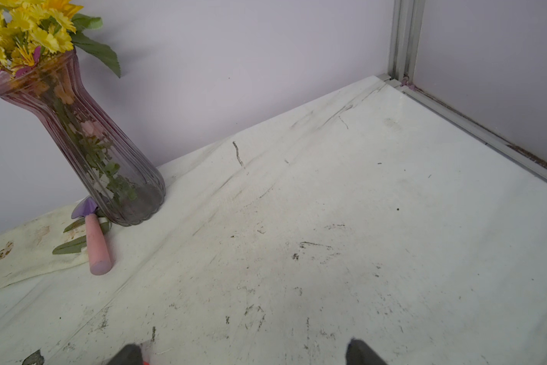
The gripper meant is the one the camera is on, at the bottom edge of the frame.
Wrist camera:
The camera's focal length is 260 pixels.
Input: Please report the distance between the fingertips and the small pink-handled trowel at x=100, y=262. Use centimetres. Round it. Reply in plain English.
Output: The distance from the fingertips to the small pink-handled trowel at x=100, y=262 is 31 centimetres.
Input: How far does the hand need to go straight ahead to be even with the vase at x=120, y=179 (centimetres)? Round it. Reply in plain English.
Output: Only counting the approach direction, the vase at x=120, y=179 is forward of the fingertip plane by 27 centimetres.
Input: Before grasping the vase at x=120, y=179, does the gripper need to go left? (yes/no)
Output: yes
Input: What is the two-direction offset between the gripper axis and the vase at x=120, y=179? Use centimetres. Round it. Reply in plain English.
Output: The sideways and vertical offset from the gripper's axis to the vase at x=120, y=179 is 16 centimetres left and 4 centimetres down.
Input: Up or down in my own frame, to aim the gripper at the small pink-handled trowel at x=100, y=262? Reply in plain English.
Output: For pointing at the small pink-handled trowel at x=100, y=262, the required vertical shift in the gripper's frame is down.
